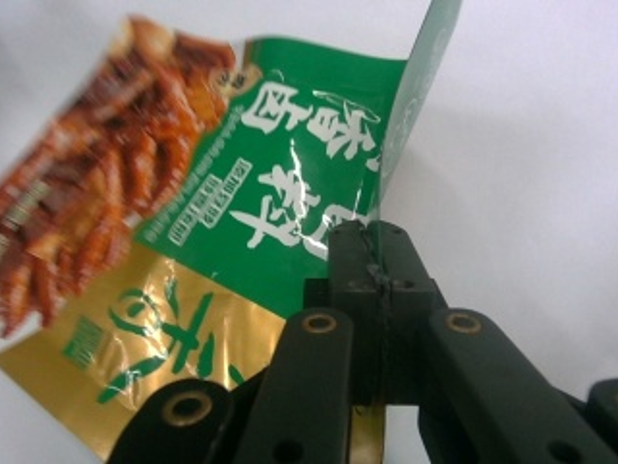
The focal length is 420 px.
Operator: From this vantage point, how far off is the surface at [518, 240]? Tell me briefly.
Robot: Close to 153 millimetres.
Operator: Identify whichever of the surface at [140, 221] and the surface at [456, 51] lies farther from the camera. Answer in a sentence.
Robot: The surface at [456, 51] sits farther back.
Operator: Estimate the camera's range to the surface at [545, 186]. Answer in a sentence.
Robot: That's 162 millimetres.
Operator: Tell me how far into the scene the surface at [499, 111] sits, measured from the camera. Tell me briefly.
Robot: Roughly 181 millimetres.
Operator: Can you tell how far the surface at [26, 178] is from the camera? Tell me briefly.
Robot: Roughly 182 millimetres.
